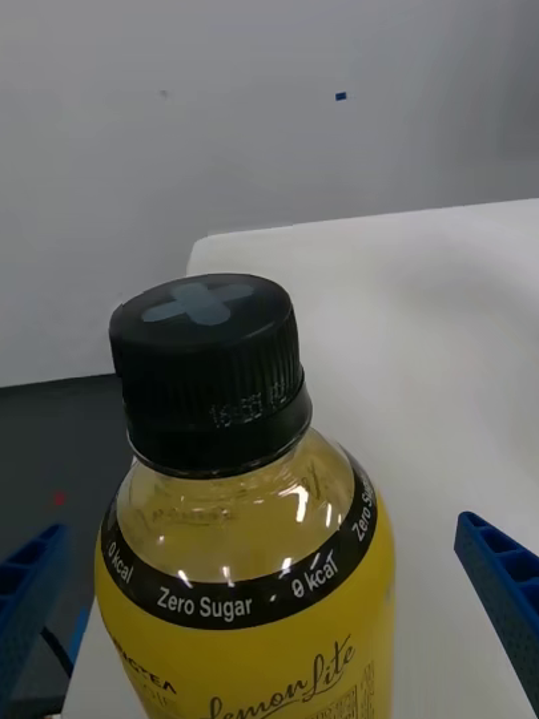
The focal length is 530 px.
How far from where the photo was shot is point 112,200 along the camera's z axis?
1.582m

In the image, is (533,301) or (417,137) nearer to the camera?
(533,301)

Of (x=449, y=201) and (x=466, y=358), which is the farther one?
(x=449, y=201)

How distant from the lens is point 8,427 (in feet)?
5.616

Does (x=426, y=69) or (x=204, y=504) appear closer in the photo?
(x=204, y=504)

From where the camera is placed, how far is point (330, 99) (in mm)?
1497

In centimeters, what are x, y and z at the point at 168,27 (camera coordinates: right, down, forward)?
(-26.3, -86.3, 137.9)

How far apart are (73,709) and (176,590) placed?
0.192 meters

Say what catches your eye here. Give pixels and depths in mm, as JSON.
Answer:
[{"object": "bottle", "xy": [226, 538], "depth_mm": 84}]

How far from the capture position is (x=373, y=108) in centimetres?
151.8

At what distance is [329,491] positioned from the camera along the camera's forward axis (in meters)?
0.093

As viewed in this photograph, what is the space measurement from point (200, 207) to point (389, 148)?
592 mm

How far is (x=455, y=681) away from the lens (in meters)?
0.219

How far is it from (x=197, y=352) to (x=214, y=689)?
0.056 metres

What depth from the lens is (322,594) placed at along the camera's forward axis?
85 mm

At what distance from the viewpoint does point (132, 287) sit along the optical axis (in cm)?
172.4

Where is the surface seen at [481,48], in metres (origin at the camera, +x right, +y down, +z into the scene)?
(0.582, -0.856, 1.464)

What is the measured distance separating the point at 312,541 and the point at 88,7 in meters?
1.627
